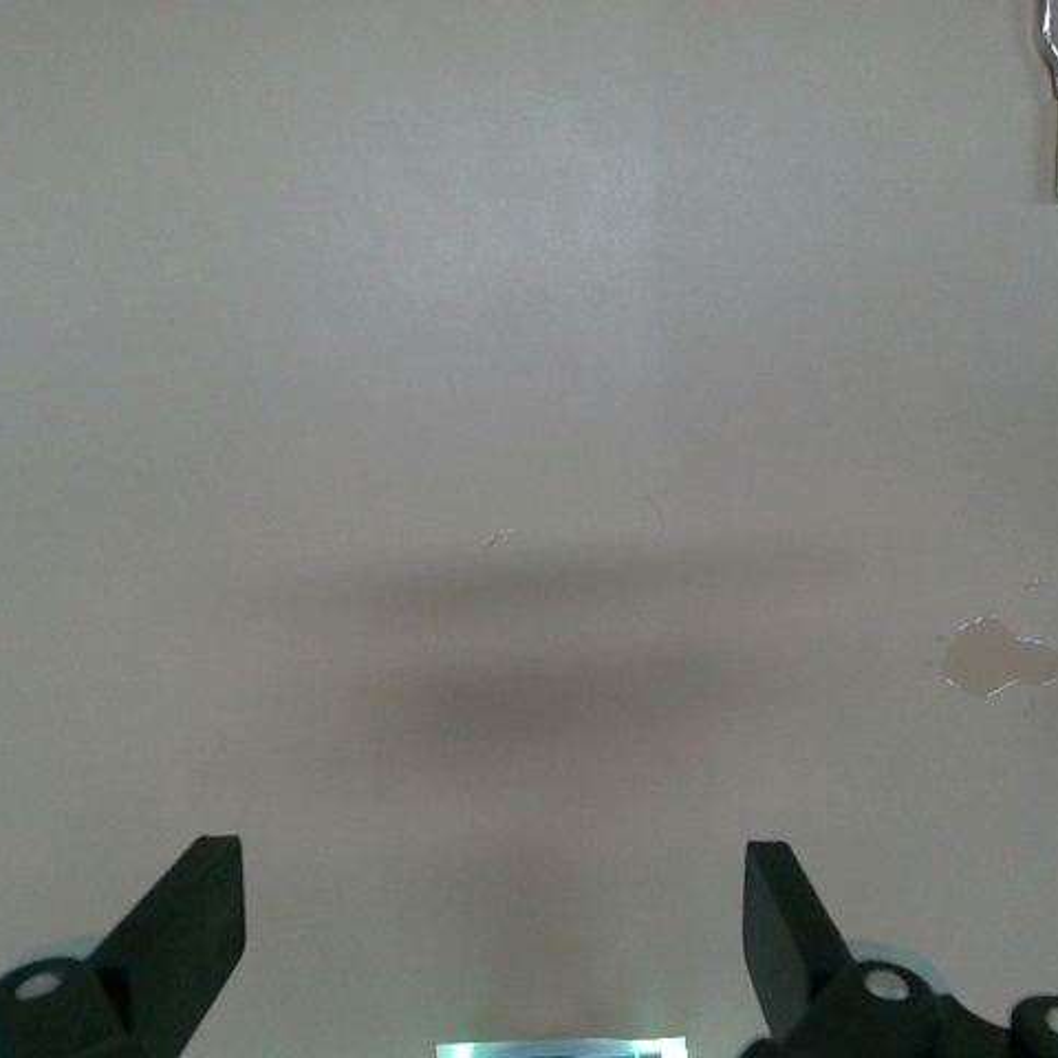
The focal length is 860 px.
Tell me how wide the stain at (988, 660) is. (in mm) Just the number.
46
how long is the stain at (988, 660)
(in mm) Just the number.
68
